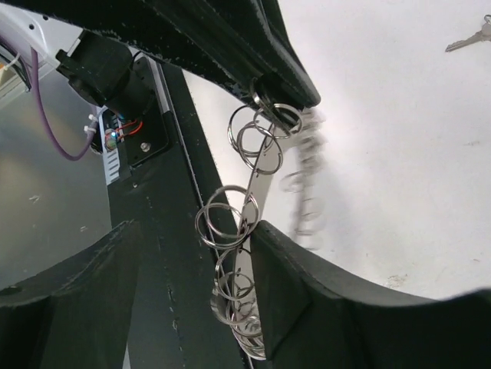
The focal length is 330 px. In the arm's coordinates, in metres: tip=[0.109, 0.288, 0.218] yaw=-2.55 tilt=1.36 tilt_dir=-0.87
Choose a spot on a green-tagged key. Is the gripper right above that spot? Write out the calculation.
Green-tagged key: pixel (486, 29)
Where the gripper would land: (299, 289)
Offset right in the picture ≈ 0.212 m
Offset up in the picture ≈ 0.228 m
Picture right, in the arm's axes = (cos(yaw), sin(yaw)) = (cos(-2.55), sin(-2.55)) = (-0.830, -0.558)
Picture up, in the arm's axes = (-sin(yaw), cos(yaw)) = (0.558, -0.830)
Move = offset right × picture right + offset up × picture up = 0.212 × (-0.830, -0.558) + 0.228 × (0.558, -0.830) = (-0.049, -0.308) m
Target = tip + move = (0.109, 0.288) + (-0.049, -0.308) = (0.060, -0.020) m
Length of the move = √((-0.049)² + (-0.308)²) = 0.312 m
Lined up (within 0.02 m)? 0.312 ≥ 0.02, so no
